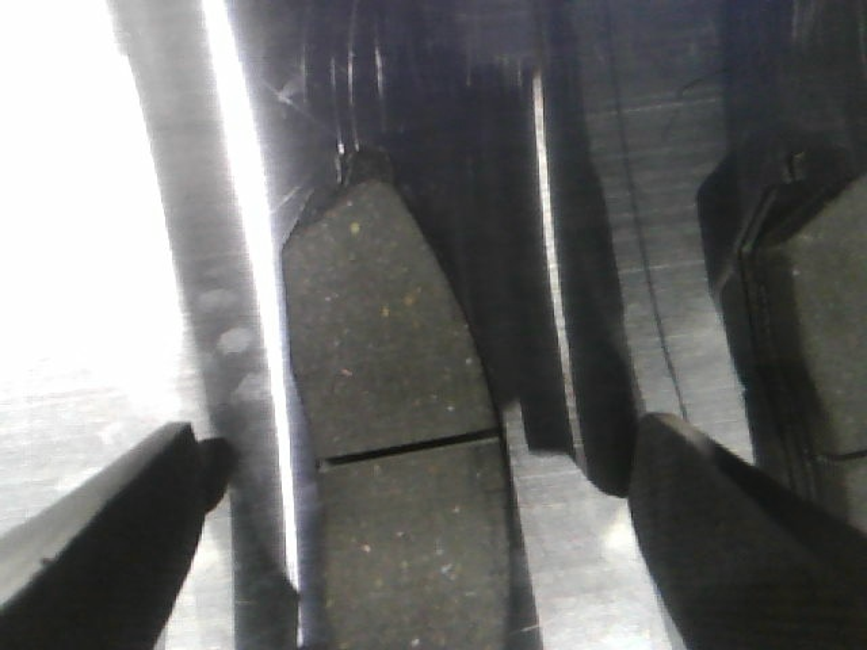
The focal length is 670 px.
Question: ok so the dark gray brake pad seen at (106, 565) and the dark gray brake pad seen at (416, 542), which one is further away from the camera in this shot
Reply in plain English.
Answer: Between the dark gray brake pad seen at (106, 565) and the dark gray brake pad seen at (416, 542), the greater distance from the camera belongs to the dark gray brake pad seen at (416, 542).

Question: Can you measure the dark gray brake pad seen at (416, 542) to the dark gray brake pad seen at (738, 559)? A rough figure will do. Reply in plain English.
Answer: Measured point to point, the dark gray brake pad seen at (416, 542) and the dark gray brake pad seen at (738, 559) are 2 inches apart.

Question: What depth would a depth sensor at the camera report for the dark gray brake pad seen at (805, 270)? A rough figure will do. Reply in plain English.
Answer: In camera coordinates, the dark gray brake pad seen at (805, 270) has a depth of 5 inches.

